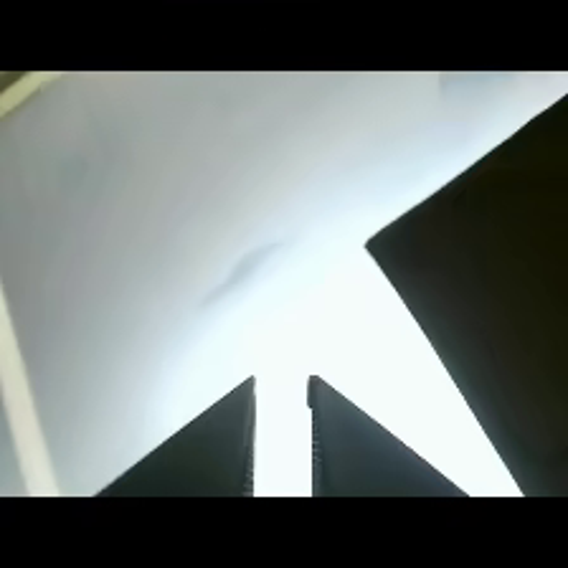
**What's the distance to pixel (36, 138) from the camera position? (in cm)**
62.9 cm

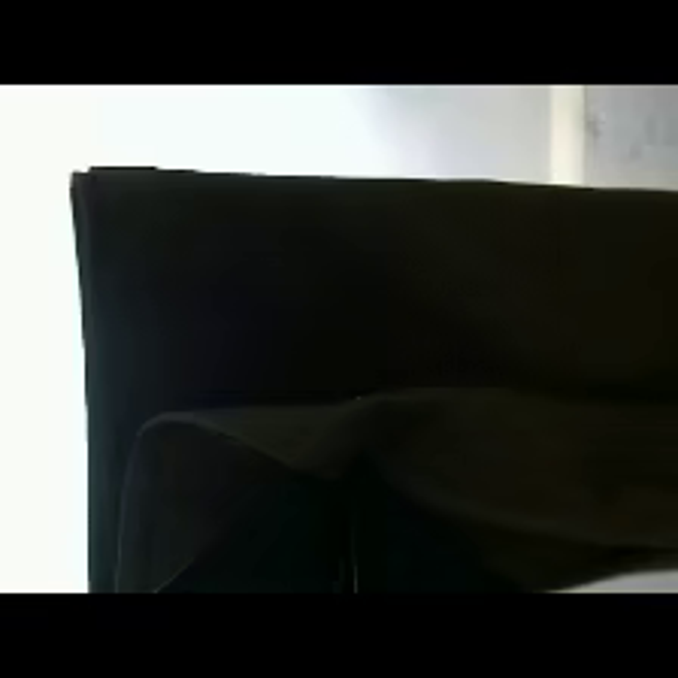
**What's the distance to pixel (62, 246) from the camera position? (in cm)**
22.2 cm

